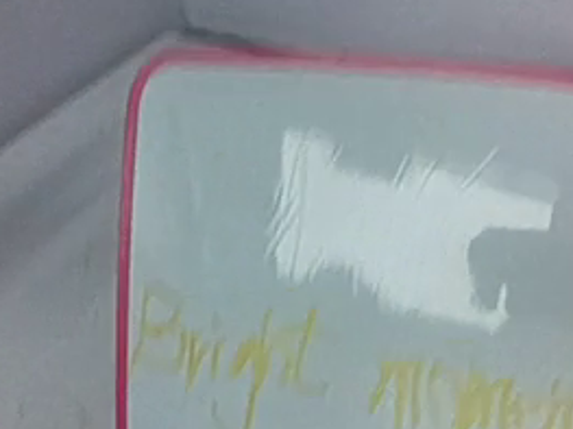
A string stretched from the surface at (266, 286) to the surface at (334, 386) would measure 5.3 centimetres.
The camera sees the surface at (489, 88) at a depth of 27.5 centimetres.
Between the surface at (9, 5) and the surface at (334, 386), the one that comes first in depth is the surface at (334, 386).
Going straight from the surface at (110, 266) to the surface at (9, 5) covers 35.7 centimetres.
